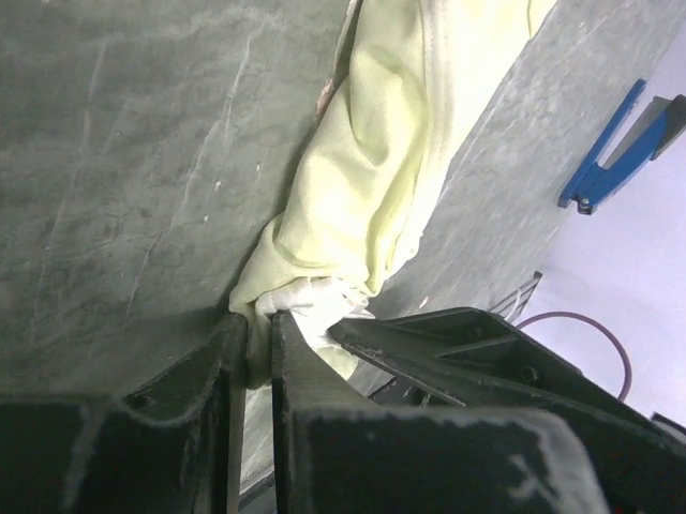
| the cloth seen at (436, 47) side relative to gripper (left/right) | right |
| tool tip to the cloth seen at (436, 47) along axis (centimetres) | 3.5 |
